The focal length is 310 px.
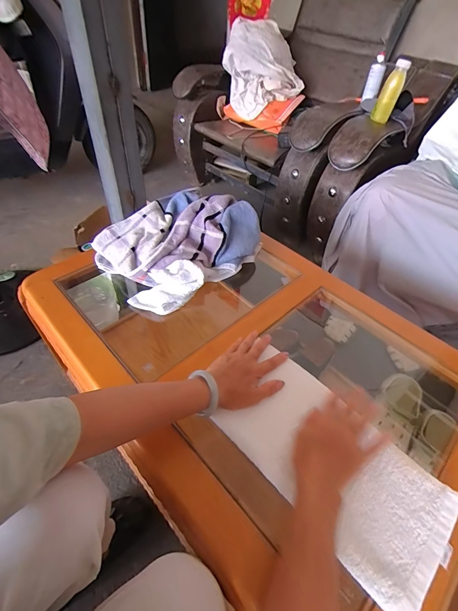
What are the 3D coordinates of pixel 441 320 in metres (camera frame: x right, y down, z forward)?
(0.657, 0.045, 0.953)

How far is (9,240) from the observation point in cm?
143.9

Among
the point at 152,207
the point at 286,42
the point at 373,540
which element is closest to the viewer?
the point at 373,540

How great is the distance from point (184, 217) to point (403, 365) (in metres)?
0.831

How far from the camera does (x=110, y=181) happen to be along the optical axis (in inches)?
30.85

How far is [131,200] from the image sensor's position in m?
0.810

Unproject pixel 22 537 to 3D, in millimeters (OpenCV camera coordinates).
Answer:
(-201, 226, 301)

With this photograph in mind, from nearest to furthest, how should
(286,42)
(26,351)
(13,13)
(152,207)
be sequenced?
(152,207), (26,351), (13,13), (286,42)

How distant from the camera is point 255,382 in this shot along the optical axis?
498mm

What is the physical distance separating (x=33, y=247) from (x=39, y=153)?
414 mm

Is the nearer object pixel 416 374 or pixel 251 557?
pixel 251 557

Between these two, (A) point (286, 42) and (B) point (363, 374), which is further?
(A) point (286, 42)

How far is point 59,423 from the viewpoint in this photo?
1.036 feet

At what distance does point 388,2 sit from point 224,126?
794 mm

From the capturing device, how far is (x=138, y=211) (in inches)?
29.17

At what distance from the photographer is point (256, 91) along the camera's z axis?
1.455 meters

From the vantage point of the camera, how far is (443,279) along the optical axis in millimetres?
875

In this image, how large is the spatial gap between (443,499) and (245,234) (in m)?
0.579

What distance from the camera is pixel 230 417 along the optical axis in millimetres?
474

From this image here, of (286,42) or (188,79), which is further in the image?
(286,42)

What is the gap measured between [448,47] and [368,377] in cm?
136.5

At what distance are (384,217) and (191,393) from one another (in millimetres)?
777

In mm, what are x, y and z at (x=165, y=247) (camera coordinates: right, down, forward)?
(-137, -125, 662)
